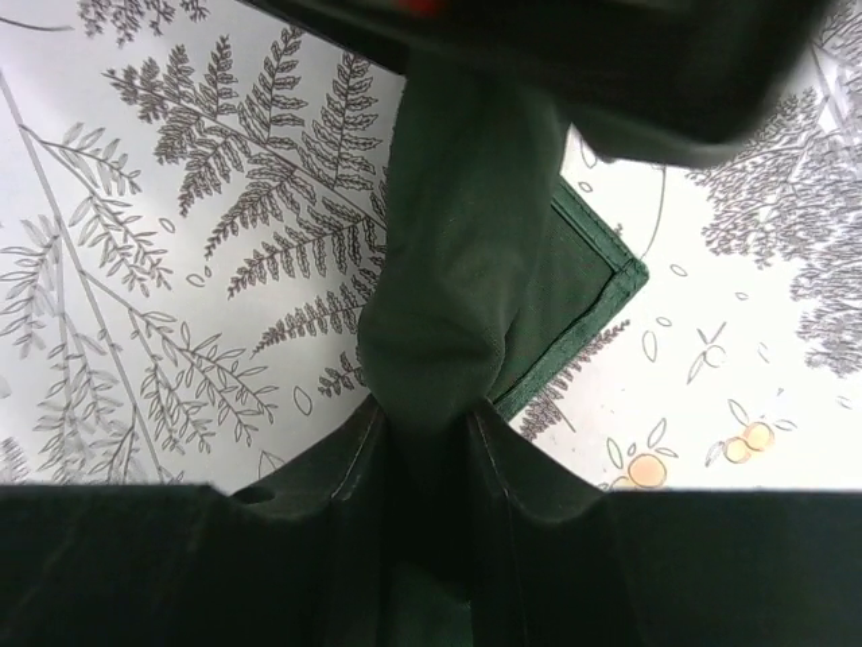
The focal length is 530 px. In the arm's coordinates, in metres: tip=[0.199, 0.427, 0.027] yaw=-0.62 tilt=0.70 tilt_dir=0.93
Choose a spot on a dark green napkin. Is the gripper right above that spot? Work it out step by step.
Dark green napkin: pixel (504, 275)
Spot straight below the gripper: (426, 397)
Offset right in the image ≈ 0.017 m
Offset up in the image ≈ 0.036 m
Image right, in the arm's axes = (cos(yaw), sin(yaw)) = (cos(-0.62), sin(-0.62)) = (0.814, -0.581)
Image up, in the arm's axes = (-sin(yaw), cos(yaw)) = (0.581, 0.814)
Move = offset right × image right + offset up × image up = 0.017 × (0.814, -0.581) + 0.036 × (0.581, 0.814) = (0.035, 0.019) m
Target = tip + move = (0.199, 0.427) + (0.035, 0.019) = (0.234, 0.446) m
Distance to move = √(0.035² + 0.019²) = 0.040 m
Lined up (within 0.02 m)? 0.040 ≥ 0.02, so no
